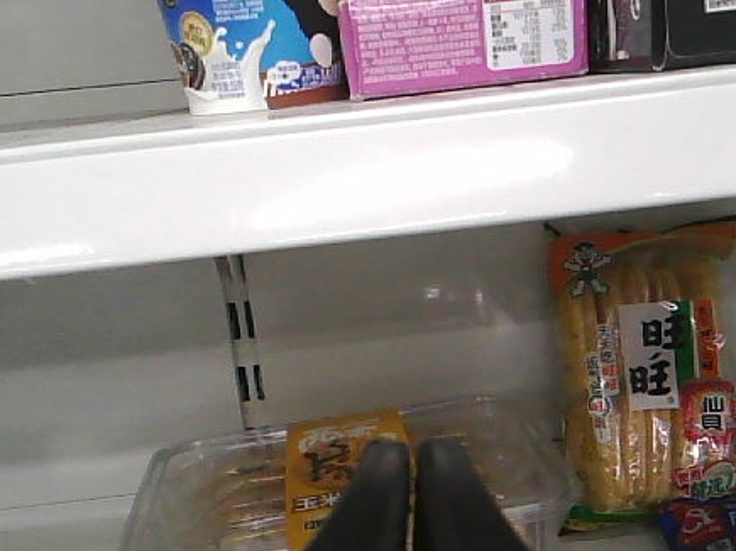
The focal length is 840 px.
Would you say the point at (266, 26) or the point at (137, 403) is farther from the camera? Reply in plain English.
=> I think the point at (137, 403).
What's the z-distance of the point at (268, 193) from the camera? Round it. Reply in plain English.
=> Depth: 0.21 m.
Need the closer of the point at (623, 73) and the point at (202, 333) to the camera. Reply in plain English.
=> The point at (623, 73), by the look of it.
Along the viewing direction, how far away is the point at (477, 115)? Round it. Reply in plain English.
=> Approximately 0.21 m.
